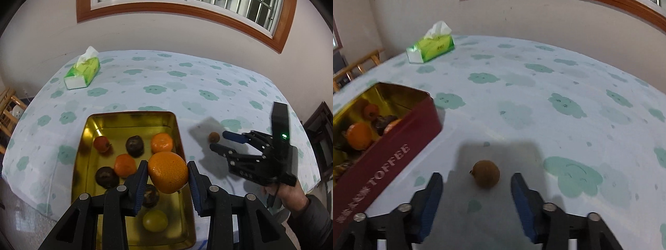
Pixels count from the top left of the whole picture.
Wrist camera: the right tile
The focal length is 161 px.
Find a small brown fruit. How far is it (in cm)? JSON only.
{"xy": [486, 174], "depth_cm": 13.2}
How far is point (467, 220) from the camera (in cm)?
12.2
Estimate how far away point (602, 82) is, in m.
0.26
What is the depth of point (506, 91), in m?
0.25
